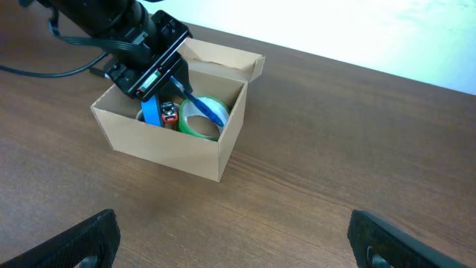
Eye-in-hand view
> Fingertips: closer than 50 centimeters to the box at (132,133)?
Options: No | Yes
Yes
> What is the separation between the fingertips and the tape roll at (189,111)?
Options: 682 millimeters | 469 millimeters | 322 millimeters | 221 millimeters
322 millimeters
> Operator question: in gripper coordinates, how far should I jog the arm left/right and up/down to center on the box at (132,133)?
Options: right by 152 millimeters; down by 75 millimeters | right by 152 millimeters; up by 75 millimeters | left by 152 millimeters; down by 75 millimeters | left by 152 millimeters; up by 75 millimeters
left by 152 millimeters; down by 75 millimeters
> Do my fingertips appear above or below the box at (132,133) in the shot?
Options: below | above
below
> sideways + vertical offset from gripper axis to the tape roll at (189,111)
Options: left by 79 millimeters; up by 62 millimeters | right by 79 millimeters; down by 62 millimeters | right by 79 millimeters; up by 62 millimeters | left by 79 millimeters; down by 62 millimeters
left by 79 millimeters; down by 62 millimeters
